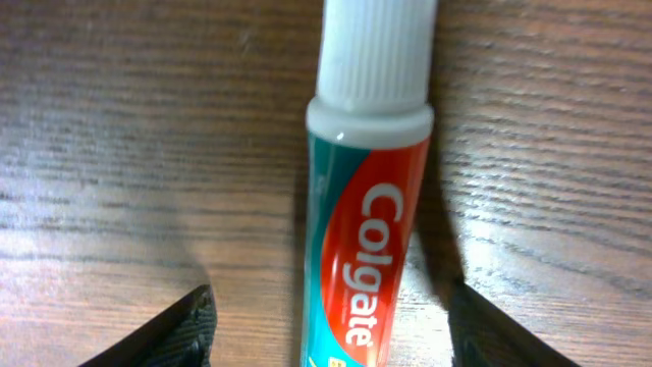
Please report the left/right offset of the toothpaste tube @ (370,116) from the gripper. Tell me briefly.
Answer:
Should be 8 mm to the right.
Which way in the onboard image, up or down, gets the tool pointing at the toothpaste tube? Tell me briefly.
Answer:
Needs to go up.
